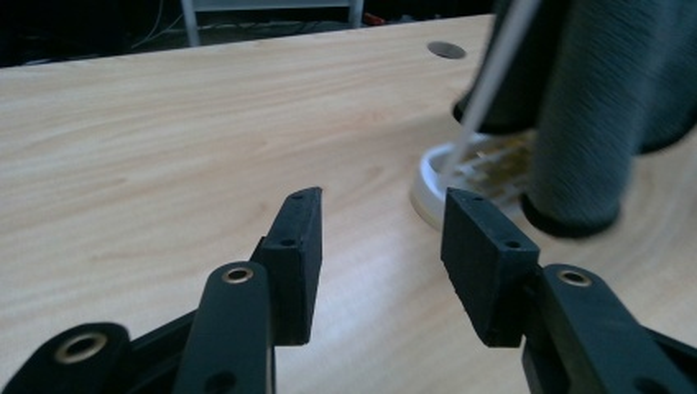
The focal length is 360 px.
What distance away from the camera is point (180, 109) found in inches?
11.62

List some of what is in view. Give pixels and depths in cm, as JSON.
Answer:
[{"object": "hanging cloth", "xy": [592, 107], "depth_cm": 15.0}, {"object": "thin white rod", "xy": [493, 74], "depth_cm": 16.4}]

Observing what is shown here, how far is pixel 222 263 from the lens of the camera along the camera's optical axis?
201mm

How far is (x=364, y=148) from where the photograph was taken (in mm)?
288

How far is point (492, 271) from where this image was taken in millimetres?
75

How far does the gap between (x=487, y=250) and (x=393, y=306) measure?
0.419 feet

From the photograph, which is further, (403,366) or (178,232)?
(178,232)

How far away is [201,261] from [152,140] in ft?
0.395

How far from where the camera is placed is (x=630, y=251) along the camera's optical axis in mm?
243

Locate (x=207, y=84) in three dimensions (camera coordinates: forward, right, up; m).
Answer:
(0.325, -0.129, 0.103)

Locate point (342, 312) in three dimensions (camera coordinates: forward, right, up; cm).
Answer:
(18.9, -0.3, -6.1)

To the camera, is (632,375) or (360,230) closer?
(632,375)

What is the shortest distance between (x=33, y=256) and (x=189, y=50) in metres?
0.255

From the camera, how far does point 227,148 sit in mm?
268

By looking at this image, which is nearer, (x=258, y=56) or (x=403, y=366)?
(x=403, y=366)

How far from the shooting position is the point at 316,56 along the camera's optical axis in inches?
15.37

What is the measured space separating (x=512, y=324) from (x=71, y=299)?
20.1 cm

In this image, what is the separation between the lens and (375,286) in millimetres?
202
